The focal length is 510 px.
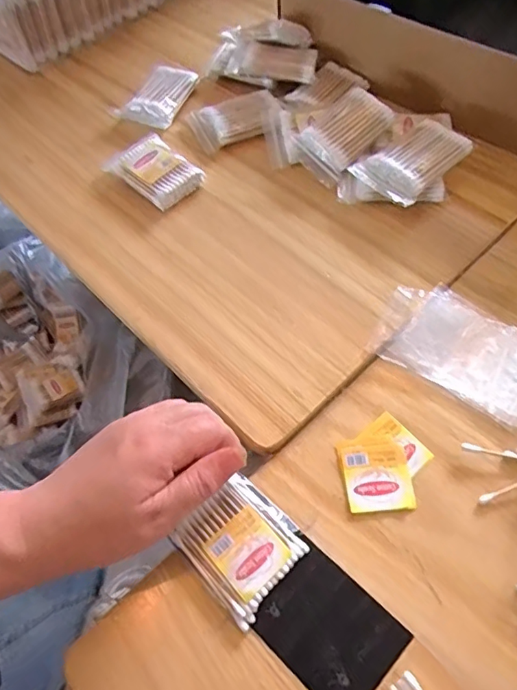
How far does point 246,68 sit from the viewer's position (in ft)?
1.716

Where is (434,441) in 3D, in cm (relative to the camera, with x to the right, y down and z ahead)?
(11.9, 6.5, 34.8)

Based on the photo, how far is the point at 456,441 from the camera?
0.347 m

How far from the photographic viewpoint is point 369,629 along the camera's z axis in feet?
0.969

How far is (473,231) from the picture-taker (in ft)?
1.451

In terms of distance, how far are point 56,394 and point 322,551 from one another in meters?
0.600

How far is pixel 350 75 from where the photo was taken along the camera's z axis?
53.8 centimetres

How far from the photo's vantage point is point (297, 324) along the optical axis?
1.313 feet

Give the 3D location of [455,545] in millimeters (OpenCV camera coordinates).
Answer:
(122, 124, 316)

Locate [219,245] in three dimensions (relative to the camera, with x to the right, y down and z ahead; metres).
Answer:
(-0.034, -0.086, 0.442)

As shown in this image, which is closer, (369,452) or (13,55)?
(369,452)

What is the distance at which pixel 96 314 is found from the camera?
86.3 cm

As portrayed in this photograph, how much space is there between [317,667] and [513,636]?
112 millimetres

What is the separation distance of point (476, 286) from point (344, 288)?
0.108 m

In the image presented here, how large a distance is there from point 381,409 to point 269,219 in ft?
0.656

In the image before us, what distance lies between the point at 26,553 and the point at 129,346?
23.35 inches

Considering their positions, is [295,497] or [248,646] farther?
[295,497]

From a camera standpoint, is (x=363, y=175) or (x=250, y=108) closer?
(x=363, y=175)

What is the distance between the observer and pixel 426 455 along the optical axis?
345mm

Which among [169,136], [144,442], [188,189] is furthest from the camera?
[169,136]

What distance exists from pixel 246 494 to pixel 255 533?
0.087 ft

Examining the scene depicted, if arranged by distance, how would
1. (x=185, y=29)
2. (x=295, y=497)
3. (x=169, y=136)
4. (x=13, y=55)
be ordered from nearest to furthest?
(x=295, y=497) → (x=169, y=136) → (x=13, y=55) → (x=185, y=29)

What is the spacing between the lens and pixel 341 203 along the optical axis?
18.07 inches
